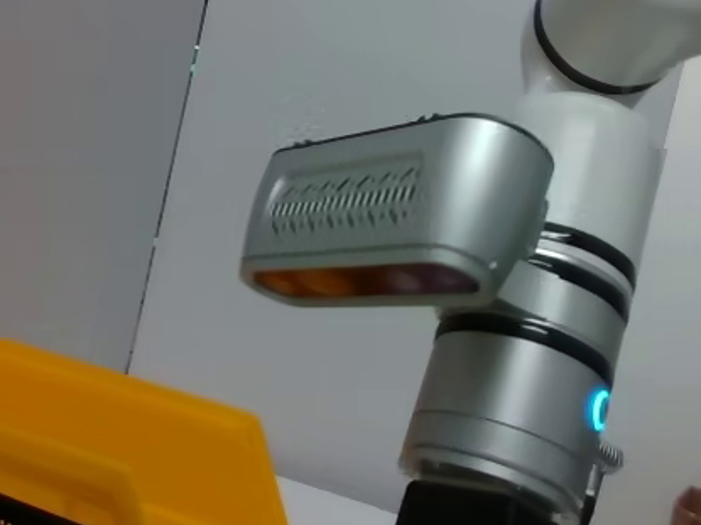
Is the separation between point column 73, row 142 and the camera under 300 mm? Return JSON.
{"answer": false}
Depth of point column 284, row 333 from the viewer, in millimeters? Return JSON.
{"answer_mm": 894}
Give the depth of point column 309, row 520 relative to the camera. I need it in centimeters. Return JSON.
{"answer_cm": 77.3}
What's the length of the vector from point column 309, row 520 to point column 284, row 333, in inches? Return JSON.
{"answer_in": 7.1}
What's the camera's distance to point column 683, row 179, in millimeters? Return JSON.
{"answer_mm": 2663}
